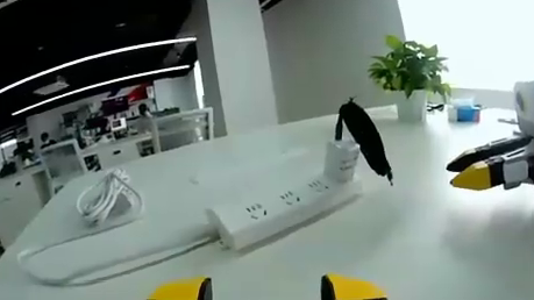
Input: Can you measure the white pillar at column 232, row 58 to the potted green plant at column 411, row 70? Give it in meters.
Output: About 2.713 m
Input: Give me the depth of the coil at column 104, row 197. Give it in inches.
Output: About 14.5 in
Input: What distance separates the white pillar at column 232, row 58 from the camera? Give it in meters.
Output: About 3.075 m
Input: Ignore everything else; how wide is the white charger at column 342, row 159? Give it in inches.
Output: About 1.6 in
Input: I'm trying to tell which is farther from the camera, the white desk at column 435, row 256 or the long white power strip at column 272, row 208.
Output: The long white power strip
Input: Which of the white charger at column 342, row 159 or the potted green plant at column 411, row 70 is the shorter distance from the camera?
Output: The white charger
